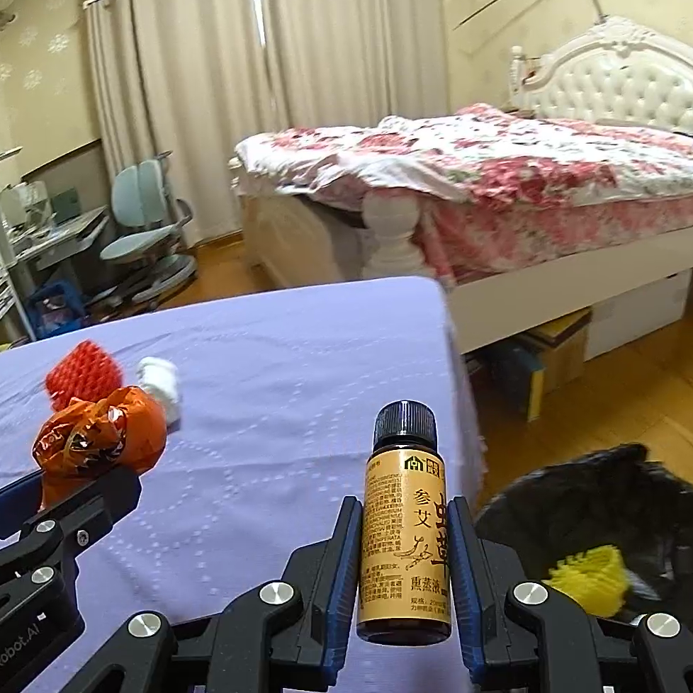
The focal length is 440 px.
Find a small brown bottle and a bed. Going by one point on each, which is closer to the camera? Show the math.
Small brown bottle: at (404, 534), depth: about 10.3 cm
Bed: at (511, 158), depth: about 79.4 cm
Depths: 10.3 < 79.4
Closer to the camera: small brown bottle
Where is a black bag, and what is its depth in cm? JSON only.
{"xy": [674, 513], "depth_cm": 35.0}
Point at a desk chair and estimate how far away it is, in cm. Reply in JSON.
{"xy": [151, 225], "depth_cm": 207.8}
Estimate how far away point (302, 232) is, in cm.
115.0
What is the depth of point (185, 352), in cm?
37.7
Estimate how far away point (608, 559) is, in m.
0.341
